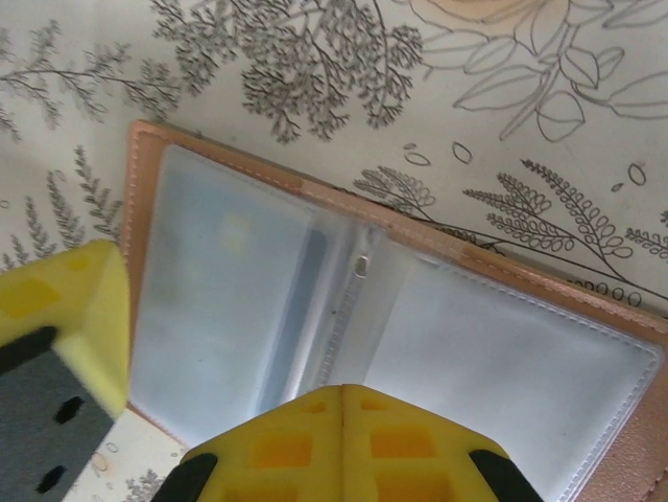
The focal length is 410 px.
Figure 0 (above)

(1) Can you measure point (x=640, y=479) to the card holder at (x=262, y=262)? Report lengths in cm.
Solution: About 10.4 cm apart.
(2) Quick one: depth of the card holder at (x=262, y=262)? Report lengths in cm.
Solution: Roughly 11.2 cm.
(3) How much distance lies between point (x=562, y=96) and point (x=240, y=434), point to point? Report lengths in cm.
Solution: Close to 9.0 cm.
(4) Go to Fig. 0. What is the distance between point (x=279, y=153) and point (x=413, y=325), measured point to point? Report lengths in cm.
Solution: My estimate is 5.9 cm.
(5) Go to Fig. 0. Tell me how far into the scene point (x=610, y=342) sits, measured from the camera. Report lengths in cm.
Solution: That's 8.9 cm.
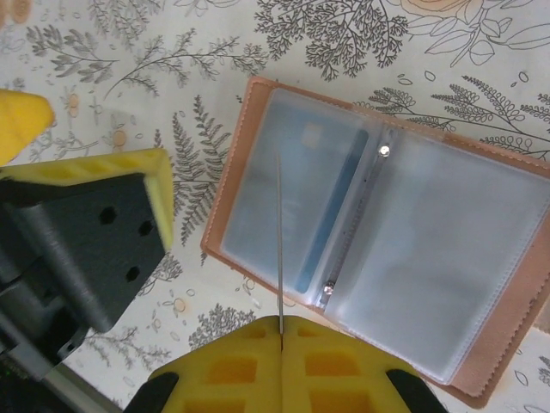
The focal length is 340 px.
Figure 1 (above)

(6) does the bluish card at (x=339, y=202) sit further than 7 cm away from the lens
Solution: Yes
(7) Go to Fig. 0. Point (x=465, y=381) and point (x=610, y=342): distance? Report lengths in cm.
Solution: 3.4 cm or so.
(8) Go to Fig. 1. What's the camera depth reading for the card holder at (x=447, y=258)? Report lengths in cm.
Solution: Approximately 14.8 cm.
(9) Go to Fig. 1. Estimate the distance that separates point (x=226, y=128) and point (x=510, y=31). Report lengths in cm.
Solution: Around 14.0 cm.
